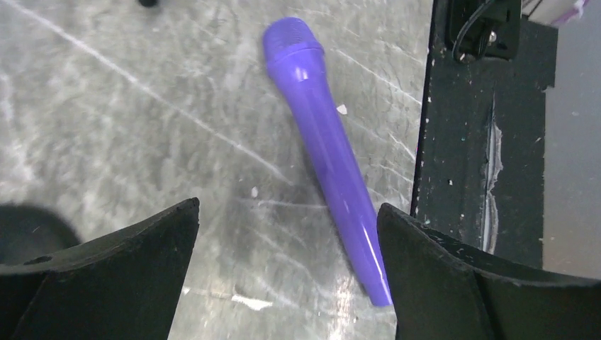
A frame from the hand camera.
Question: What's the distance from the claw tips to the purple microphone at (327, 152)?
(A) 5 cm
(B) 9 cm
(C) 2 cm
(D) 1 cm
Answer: B

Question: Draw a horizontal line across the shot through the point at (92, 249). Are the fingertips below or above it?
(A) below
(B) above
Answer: B

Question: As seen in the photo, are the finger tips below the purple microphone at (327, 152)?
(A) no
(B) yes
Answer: B

